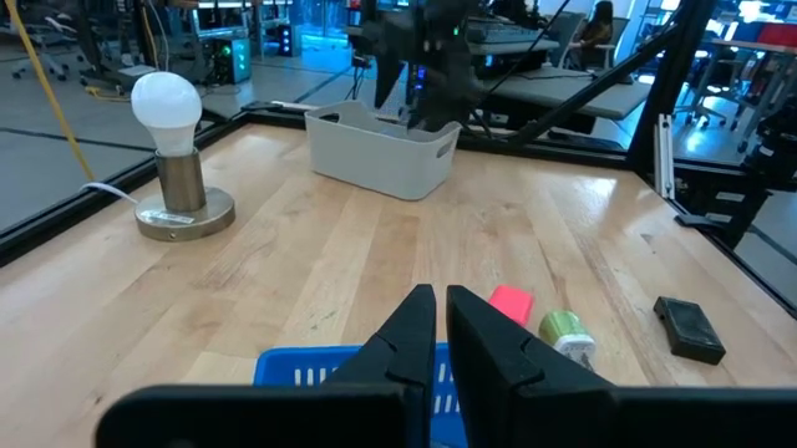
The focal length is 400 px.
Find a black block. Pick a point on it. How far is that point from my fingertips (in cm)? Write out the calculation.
Where the fingertips would meet: at (439, 298), depth ≈ 11.0 cm
Black block: at (695, 344), depth ≈ 32.2 cm
Ahead = object depth − fingertip depth = 32.2 − 11.0 = 21.2 cm
Right of the fingertips ≈ 22.7 cm
Down from the fingertips ≈ 7.5 cm
Straight-line distance = √(ahead² + right² + down²) = √(21.2² + 22.7² + 7.5²) = 32.0 cm
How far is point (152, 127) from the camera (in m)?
0.372
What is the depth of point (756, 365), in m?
0.331
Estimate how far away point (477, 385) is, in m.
0.077
